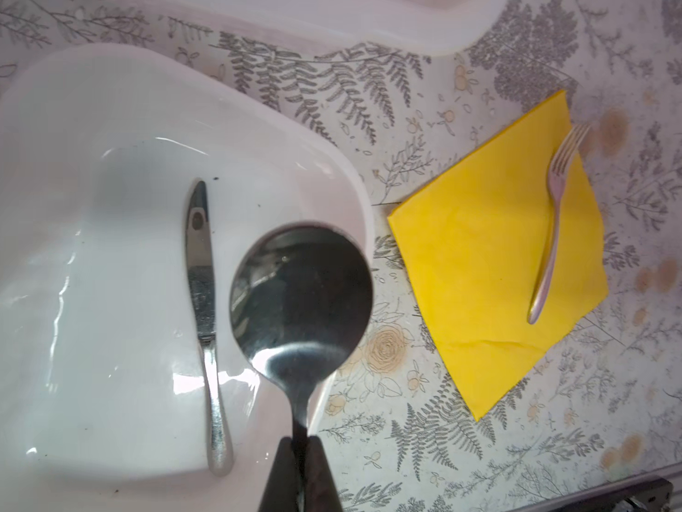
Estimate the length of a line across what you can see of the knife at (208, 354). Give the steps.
Actual size ≈ 18.5 cm
Edge pixels: (192, 191), (221, 476)
Size in the image = √((221 − 192)² + (476 − 191)²) = 286 px
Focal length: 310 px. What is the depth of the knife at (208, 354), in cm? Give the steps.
Distance = focal length × actual size / size in the image = 310 × 18.5 / 286 = 20.1 cm
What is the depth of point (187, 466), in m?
0.217
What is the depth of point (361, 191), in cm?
15.4
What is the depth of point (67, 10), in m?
0.162
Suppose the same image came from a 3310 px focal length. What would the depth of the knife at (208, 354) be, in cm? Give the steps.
Distance = focal length × actual size / size in the image = 3310 × 18.5 / 286 = 214.1 cm
